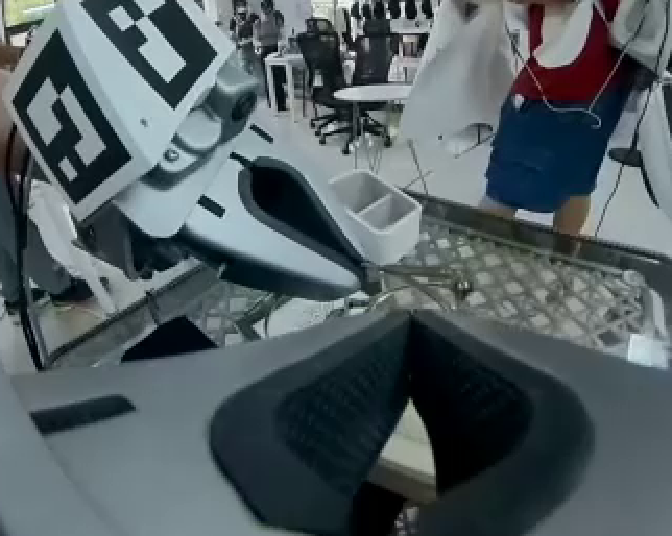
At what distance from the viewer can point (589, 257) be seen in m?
0.370

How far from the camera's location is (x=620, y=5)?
340 millimetres

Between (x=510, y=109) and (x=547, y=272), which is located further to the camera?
(x=510, y=109)

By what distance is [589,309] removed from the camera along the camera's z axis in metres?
0.321

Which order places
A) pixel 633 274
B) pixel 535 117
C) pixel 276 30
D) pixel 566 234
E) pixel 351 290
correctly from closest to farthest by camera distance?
pixel 351 290 < pixel 633 274 < pixel 566 234 < pixel 535 117 < pixel 276 30

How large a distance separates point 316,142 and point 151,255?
2939 millimetres

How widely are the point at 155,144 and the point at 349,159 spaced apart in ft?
8.189

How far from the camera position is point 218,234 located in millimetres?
140

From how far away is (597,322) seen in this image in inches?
12.08

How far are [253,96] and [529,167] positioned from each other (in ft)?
2.946

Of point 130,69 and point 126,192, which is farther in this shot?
point 126,192

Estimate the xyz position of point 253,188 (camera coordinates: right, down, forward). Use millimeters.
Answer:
(-49, -44, 183)

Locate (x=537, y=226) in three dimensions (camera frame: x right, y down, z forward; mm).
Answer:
(312, -50, 429)

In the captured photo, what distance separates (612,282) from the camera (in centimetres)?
33.2

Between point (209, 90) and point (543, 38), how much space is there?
0.836 metres

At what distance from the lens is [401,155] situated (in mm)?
2396

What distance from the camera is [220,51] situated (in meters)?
0.127

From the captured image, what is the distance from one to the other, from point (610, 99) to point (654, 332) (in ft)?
2.255

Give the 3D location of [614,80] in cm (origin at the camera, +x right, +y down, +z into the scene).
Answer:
(70.9, -43.9, 50.0)

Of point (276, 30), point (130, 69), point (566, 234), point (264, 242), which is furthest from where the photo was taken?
point (276, 30)

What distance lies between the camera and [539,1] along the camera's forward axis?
0.452 meters

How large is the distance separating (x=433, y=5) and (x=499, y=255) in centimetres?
327.1

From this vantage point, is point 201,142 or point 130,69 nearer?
point 130,69
